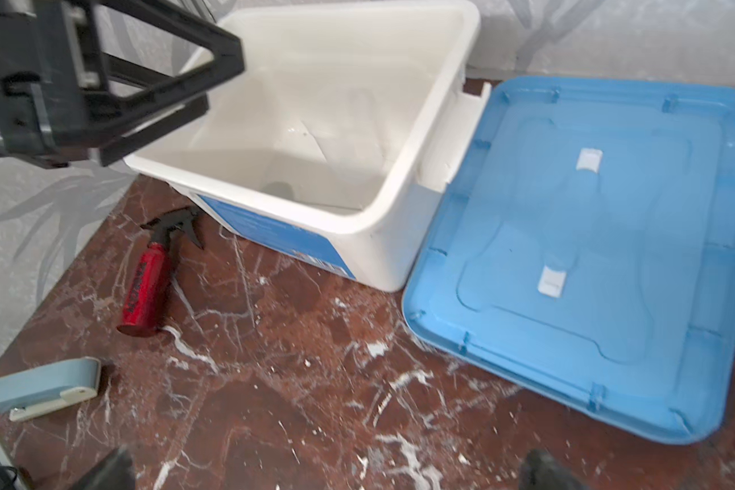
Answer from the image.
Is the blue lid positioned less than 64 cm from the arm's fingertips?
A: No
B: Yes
B
